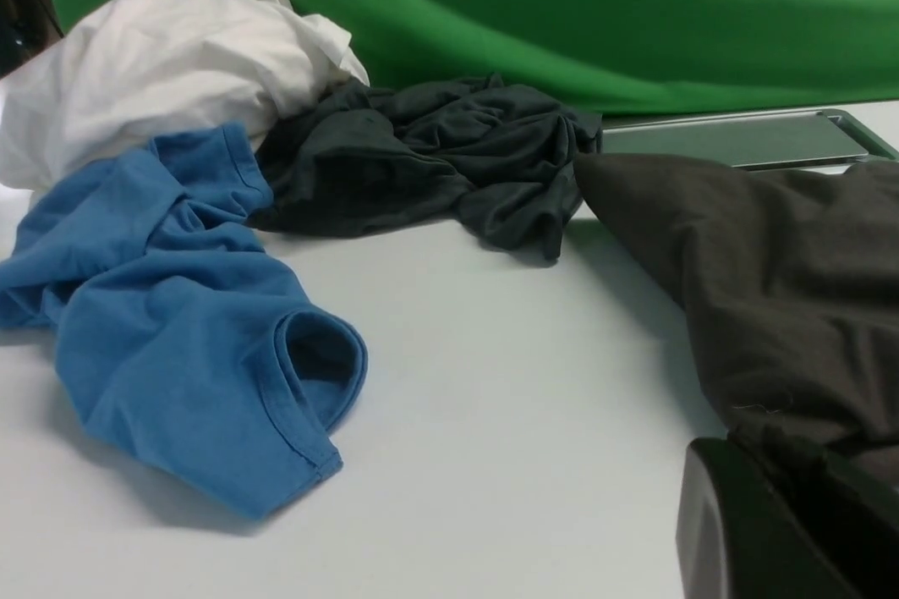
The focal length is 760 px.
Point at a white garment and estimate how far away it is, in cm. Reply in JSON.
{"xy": [161, 71], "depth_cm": 48.4}
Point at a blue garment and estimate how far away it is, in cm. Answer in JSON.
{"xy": [177, 329], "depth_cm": 34.5}
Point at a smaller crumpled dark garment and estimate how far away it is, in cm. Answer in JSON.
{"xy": [431, 167], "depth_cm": 50.6}
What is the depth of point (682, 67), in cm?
61.5
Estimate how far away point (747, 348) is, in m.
0.322
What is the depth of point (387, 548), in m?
0.299
